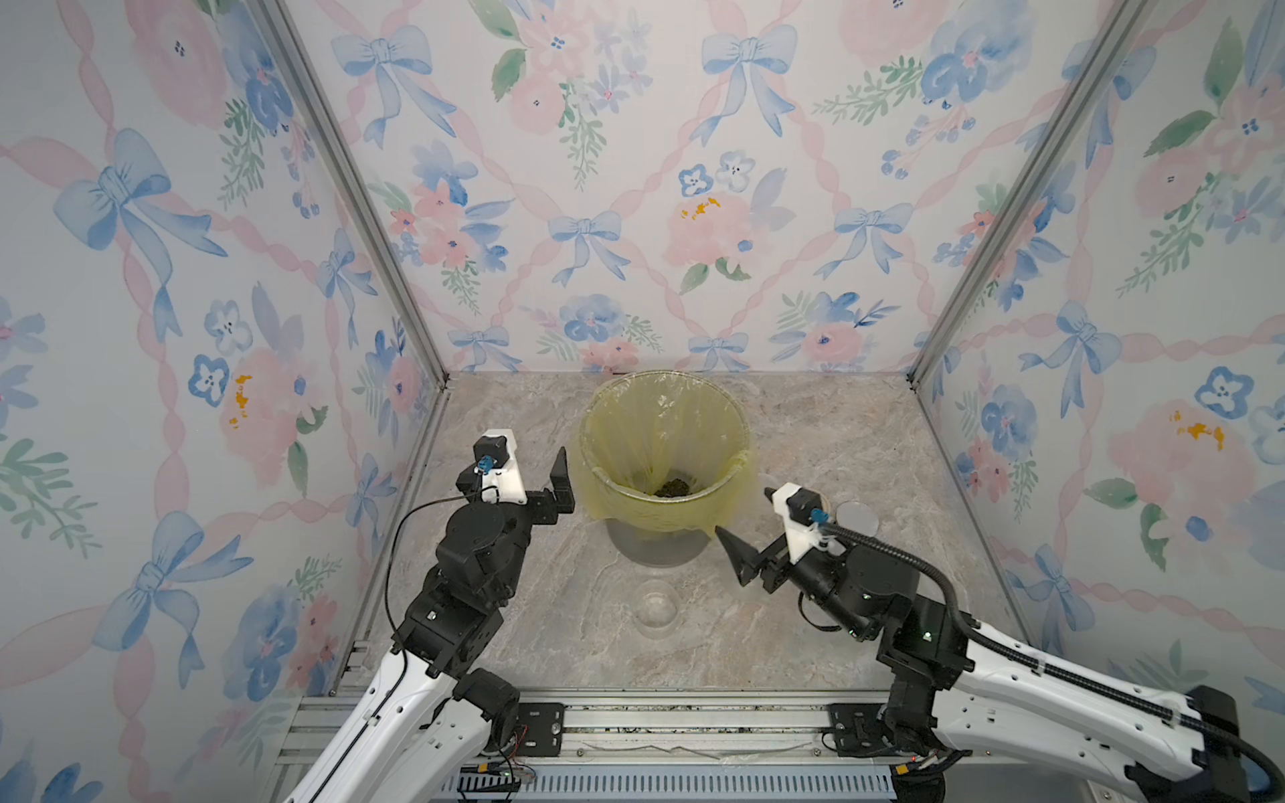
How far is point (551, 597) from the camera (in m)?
0.89
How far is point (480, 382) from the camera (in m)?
1.23
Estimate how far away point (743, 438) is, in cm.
76.9
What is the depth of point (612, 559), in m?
0.94
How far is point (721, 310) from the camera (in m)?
1.13
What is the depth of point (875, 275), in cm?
105.8
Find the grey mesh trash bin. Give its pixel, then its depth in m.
(658, 548), 0.951 m
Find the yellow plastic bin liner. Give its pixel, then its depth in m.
(682, 439), 0.896 m
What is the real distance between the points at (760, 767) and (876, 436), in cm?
70.7
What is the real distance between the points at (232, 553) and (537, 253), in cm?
71.2
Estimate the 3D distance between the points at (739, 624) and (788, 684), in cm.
11.7
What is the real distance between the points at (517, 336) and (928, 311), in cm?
94.1
